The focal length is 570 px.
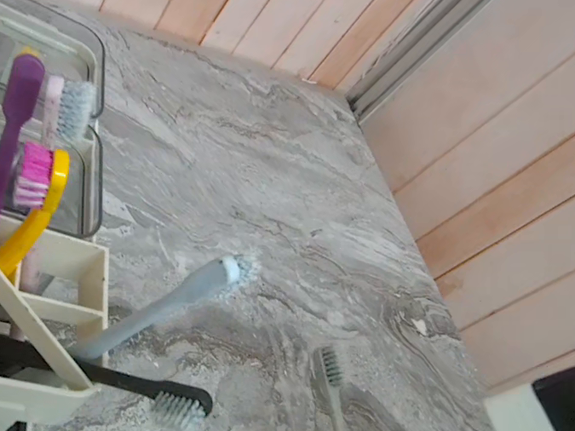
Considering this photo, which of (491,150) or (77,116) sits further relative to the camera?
(491,150)

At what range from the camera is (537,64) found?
737 mm

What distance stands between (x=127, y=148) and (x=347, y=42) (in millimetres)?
396

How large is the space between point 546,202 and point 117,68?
1.606 ft

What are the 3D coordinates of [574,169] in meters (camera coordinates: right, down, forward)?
(0.291, -0.042, 0.706)

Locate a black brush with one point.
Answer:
(145, 391)

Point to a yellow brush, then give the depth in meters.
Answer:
[20, 249], 0.205 meters

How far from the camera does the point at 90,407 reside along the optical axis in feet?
1.079

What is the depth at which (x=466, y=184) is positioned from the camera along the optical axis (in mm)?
775

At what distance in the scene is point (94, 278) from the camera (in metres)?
0.252

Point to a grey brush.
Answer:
(162, 306)

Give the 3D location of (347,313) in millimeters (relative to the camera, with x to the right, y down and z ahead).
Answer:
(49, 87, 560)

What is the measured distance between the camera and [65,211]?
0.259 meters

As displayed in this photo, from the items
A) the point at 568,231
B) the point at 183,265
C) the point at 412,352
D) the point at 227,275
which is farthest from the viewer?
the point at 568,231

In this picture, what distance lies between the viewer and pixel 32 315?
21.3cm

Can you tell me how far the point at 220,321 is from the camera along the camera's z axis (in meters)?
0.443

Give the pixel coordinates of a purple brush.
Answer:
[0,169]

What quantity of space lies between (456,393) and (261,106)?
1.116ft

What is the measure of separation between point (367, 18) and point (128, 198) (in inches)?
17.25

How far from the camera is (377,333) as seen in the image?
0.574m

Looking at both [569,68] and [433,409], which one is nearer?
[433,409]
